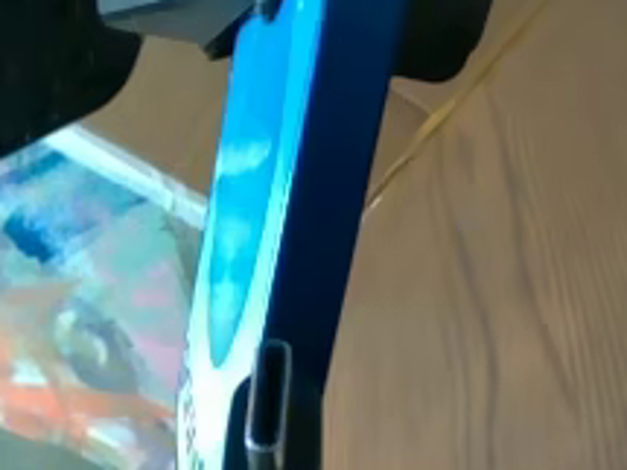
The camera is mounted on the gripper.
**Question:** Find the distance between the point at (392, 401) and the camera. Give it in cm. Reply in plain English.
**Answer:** Roughly 69 centimetres from the viewpoint.

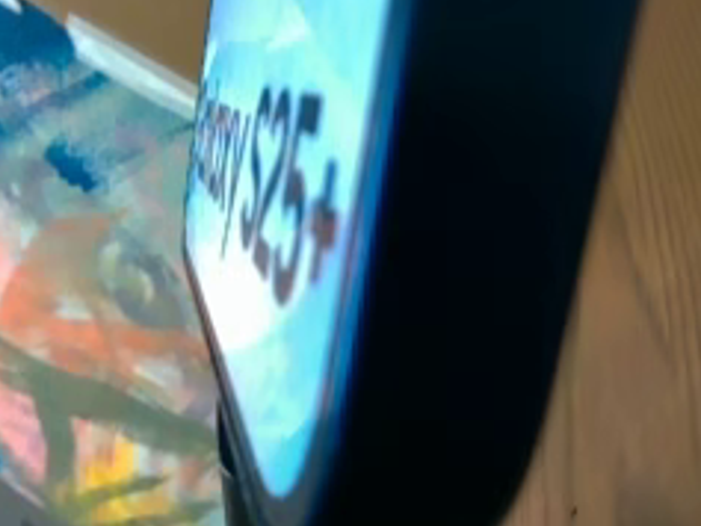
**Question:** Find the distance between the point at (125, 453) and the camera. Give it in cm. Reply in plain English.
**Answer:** Roughly 126 centimetres from the viewpoint.

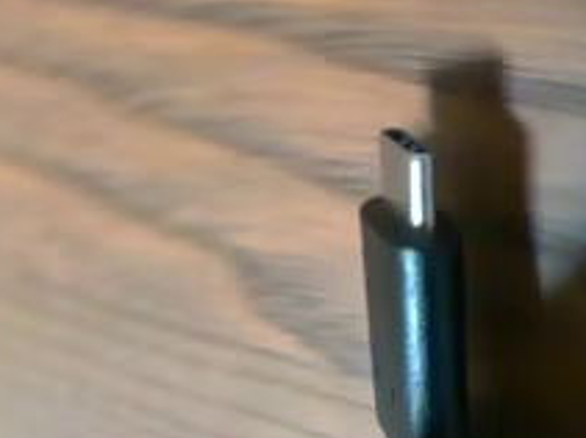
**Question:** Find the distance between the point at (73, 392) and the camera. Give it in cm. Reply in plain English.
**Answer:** Roughly 14 centimetres from the viewpoint.

